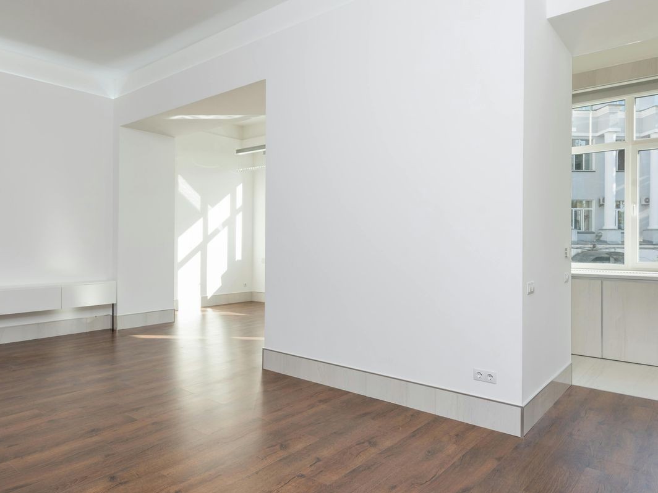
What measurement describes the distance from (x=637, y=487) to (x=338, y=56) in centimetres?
324

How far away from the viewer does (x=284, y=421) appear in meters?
3.19

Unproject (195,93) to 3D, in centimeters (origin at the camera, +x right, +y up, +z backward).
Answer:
(-139, 159, -515)

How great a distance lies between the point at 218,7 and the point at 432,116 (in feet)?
8.15

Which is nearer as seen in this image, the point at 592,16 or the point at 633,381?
the point at 592,16

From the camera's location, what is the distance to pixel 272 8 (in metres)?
4.51

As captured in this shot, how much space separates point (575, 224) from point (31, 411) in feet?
18.5

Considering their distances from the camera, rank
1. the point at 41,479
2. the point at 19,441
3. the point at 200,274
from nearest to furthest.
the point at 41,479, the point at 19,441, the point at 200,274

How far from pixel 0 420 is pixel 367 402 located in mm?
2384

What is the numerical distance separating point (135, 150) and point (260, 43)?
110 inches

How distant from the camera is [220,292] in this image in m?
8.94

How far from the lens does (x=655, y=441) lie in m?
3.02

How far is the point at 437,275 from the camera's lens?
3.37 meters

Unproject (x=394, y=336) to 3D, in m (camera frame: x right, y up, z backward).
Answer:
(0.44, -0.62, -3.59)

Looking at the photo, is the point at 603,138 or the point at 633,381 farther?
the point at 603,138

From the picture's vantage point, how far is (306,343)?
13.6ft

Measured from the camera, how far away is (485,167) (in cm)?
315

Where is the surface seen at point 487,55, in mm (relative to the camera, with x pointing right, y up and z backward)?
(956, 1171, -3135)

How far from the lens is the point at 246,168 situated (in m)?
9.22

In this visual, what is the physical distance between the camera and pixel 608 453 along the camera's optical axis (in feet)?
9.33

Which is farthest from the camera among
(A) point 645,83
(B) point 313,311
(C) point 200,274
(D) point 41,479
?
(C) point 200,274

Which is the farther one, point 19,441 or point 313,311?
point 313,311

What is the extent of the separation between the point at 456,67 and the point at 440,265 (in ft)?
4.17
